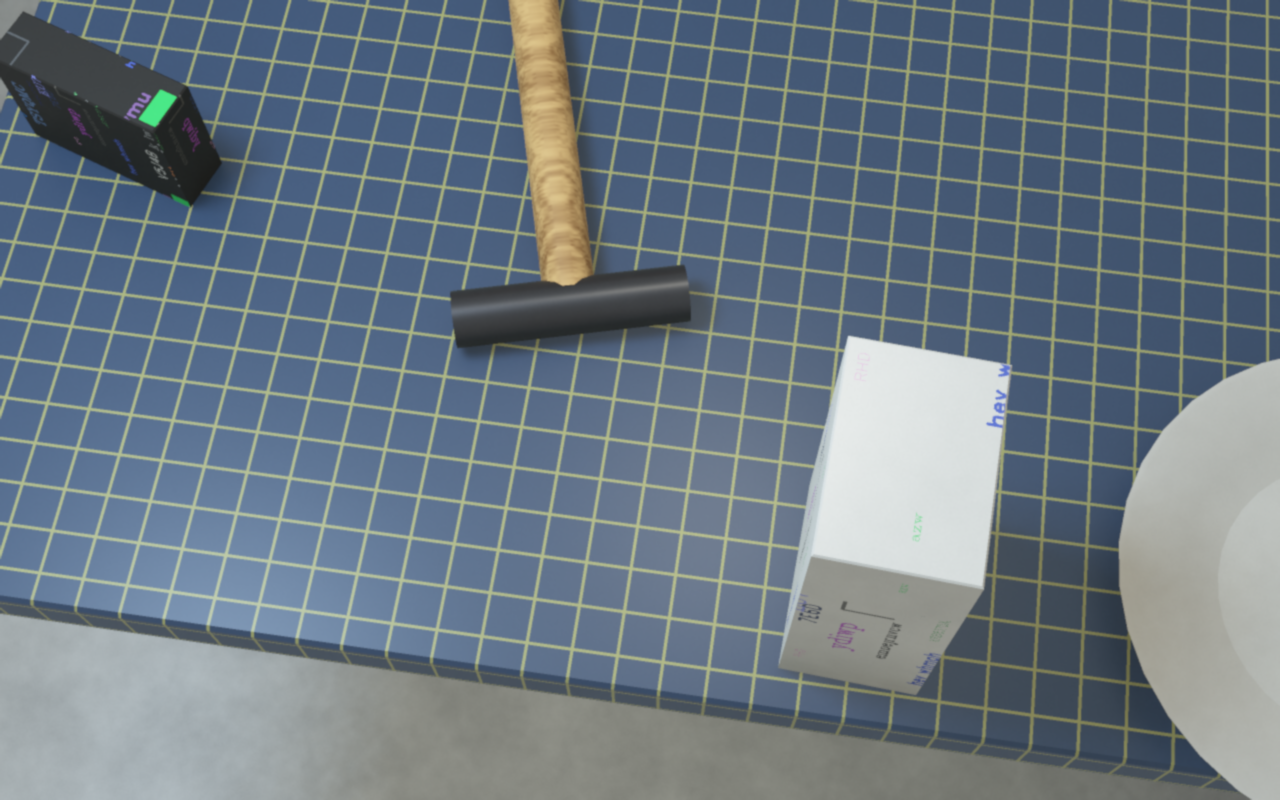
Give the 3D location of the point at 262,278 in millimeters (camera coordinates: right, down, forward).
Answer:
(-182, -59, 803)

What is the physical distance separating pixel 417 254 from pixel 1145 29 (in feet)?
1.281

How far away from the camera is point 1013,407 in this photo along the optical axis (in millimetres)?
775

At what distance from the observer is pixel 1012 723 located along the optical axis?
717mm

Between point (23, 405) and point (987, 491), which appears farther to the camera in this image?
point (23, 405)

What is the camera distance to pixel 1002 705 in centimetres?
72.0

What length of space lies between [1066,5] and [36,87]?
1.683 feet

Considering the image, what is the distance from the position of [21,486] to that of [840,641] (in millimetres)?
379

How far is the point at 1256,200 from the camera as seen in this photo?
2.684ft

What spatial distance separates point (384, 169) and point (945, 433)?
352mm

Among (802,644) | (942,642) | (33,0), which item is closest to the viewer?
(942,642)

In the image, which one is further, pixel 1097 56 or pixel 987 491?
pixel 1097 56

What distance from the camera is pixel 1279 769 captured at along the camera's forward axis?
2.279ft

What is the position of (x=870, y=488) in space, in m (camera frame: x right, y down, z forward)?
(0.082, 0.031, 0.590)

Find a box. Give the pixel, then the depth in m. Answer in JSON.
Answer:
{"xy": [896, 515], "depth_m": 0.586}

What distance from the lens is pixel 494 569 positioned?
0.745 m

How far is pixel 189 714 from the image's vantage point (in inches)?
55.49

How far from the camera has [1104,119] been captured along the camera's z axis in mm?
837
